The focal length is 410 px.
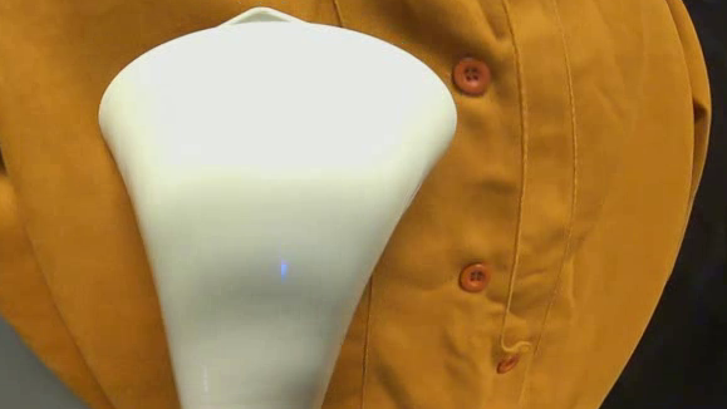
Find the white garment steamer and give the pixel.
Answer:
(274, 210)

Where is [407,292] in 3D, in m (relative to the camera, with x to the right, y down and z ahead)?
(0.019, 0.041, 0.168)

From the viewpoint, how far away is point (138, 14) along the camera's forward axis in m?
0.107

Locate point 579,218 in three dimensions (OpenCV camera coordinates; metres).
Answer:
(0.107, 0.004, 0.182)

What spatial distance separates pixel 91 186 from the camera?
4.68 inches

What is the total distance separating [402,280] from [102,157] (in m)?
0.126

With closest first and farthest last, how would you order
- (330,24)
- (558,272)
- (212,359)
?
1. (212,359)
2. (330,24)
3. (558,272)

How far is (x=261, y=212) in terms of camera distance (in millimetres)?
95

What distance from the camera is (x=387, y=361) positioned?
178 mm

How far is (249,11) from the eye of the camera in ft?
0.373

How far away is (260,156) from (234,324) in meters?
0.048

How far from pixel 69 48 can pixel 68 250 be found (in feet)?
0.281

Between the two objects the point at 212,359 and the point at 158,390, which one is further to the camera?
the point at 158,390

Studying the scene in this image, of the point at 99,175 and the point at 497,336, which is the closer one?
the point at 99,175

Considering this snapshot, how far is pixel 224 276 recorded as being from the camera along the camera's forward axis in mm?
92

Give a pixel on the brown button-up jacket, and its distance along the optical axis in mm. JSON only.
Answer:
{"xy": [40, 95], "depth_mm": 104}

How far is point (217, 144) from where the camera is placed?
95 mm

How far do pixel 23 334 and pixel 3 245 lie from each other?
0.052 m

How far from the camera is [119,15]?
10.6cm
